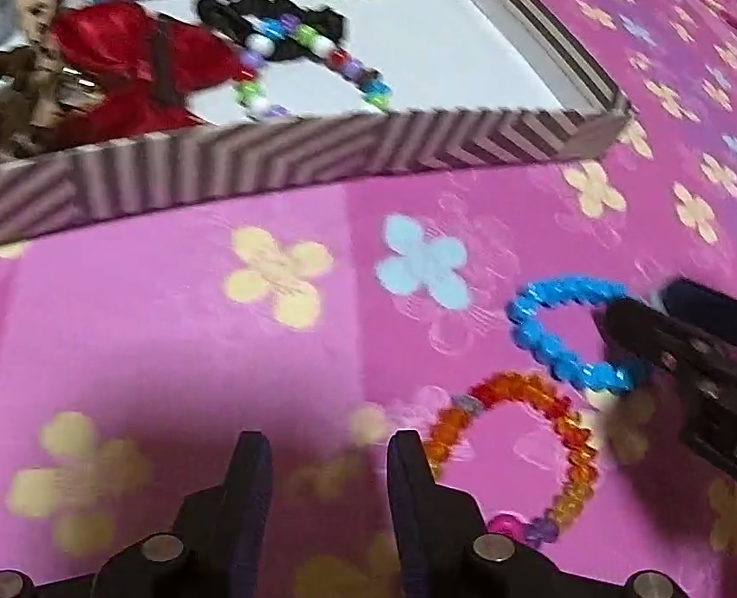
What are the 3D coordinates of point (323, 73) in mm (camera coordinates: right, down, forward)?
(-20, -105, 233)

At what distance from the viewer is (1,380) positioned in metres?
0.132

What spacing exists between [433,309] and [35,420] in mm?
135

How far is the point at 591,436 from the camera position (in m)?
0.178

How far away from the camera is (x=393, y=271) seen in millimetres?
189

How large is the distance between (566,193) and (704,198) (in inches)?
4.95

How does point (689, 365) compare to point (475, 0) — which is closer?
point (689, 365)

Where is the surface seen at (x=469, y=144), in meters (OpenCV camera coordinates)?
(0.041, -0.062, 0.206)

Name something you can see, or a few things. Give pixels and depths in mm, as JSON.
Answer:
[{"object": "chevron-patterned tray", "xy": [244, 165], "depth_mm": 169}]

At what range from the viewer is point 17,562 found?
110 millimetres

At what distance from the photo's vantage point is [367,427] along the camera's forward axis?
158mm

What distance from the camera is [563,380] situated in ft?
0.608

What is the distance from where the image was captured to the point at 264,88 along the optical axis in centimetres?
21.7

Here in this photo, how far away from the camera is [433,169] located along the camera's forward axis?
0.218m

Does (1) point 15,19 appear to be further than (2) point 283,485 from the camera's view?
Yes

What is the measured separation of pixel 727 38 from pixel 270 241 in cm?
70.0

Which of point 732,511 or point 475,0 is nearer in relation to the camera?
point 732,511

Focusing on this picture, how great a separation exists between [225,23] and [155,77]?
61 millimetres
